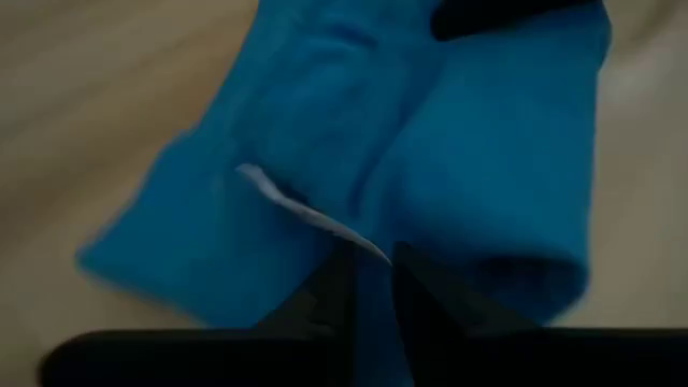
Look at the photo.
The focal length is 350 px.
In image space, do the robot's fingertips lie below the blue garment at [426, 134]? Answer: Yes
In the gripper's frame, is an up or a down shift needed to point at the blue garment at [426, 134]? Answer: Up
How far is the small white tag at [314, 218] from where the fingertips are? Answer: About 3 centimeters
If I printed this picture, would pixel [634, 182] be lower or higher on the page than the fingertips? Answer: Higher
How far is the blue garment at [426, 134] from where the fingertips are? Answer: About 6 centimeters
